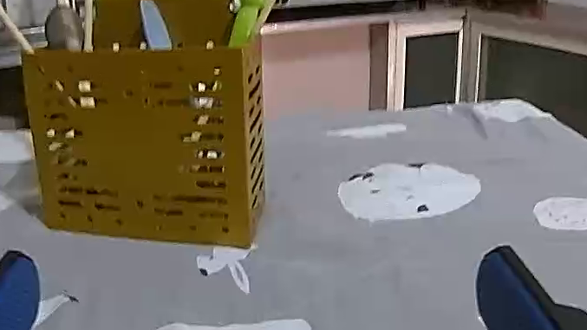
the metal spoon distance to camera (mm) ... 374
